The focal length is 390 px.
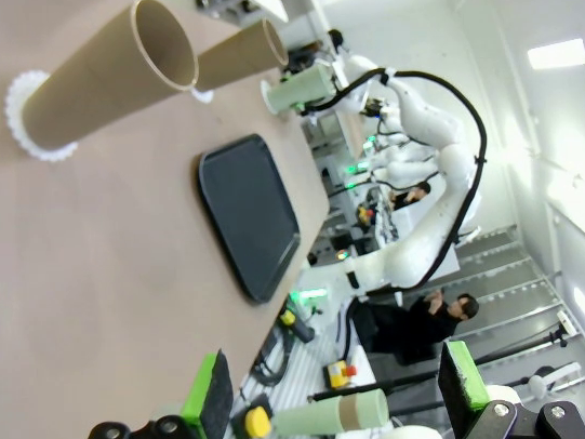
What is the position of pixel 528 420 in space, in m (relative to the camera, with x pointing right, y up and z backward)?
(0.056, -0.049, -0.074)

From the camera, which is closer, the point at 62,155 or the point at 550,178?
the point at 62,155

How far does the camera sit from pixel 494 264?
14.992 ft

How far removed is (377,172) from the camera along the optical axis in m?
2.631

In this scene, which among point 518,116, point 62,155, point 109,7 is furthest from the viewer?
point 518,116

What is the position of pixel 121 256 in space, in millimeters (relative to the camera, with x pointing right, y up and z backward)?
(-182, -40, -393)

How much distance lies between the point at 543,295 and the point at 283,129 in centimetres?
411.8

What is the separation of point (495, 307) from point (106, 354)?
4.536 meters

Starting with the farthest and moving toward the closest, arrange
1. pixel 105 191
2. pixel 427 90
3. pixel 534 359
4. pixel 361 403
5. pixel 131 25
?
pixel 427 90, pixel 534 359, pixel 361 403, pixel 105 191, pixel 131 25

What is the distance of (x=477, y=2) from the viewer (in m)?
3.634

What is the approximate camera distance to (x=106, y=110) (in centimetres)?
28.7

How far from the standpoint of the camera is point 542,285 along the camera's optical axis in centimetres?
392.2

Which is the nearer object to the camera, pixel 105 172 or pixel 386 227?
pixel 105 172

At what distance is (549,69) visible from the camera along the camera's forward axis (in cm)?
269.8

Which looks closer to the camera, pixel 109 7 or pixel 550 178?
pixel 109 7

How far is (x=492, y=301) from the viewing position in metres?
4.128

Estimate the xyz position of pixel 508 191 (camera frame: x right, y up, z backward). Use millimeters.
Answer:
(2833, 363, -4646)

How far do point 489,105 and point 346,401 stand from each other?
4890 millimetres

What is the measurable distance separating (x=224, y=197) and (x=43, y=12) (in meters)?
0.399

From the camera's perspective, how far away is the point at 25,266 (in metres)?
0.275

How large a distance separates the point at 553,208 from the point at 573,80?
1527 millimetres

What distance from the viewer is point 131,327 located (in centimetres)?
37.4

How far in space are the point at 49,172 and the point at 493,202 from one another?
528.8 cm
